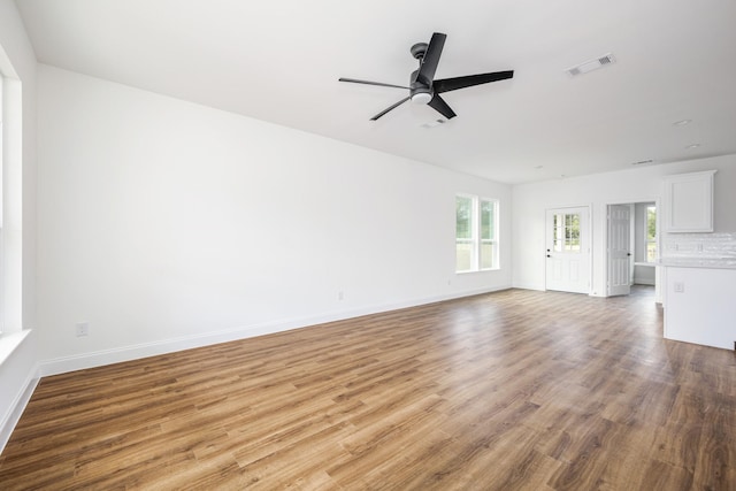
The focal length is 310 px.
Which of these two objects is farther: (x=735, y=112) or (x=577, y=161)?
(x=577, y=161)

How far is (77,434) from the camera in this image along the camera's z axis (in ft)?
6.36

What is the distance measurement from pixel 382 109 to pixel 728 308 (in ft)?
14.9

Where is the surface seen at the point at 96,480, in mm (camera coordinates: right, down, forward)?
(-1366, 1178, 1563)

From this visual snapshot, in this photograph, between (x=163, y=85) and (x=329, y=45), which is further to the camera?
(x=163, y=85)

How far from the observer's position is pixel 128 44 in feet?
8.18

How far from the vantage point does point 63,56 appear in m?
2.67

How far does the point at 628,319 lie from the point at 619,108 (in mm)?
3287

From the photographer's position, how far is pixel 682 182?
5.62 meters

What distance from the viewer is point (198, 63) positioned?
2758 mm

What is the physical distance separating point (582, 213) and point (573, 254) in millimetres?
967

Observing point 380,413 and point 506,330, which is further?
point 506,330

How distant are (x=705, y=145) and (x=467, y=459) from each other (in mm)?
6339

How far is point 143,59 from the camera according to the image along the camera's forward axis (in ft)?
8.84

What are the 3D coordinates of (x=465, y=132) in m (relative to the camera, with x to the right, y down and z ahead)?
(1.37, -1.59, 4.39)

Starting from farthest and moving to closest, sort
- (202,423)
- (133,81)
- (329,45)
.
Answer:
(133,81), (329,45), (202,423)

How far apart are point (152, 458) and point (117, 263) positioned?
6.92ft

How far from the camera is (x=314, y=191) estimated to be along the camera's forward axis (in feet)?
14.8

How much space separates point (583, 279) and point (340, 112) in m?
6.67

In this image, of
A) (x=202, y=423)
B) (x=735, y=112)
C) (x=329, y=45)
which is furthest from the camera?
(x=735, y=112)

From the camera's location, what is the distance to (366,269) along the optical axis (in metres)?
5.13

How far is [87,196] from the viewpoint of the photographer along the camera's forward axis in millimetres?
2949

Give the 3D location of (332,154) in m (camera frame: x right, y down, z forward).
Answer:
(-0.53, -1.38, 4.73)
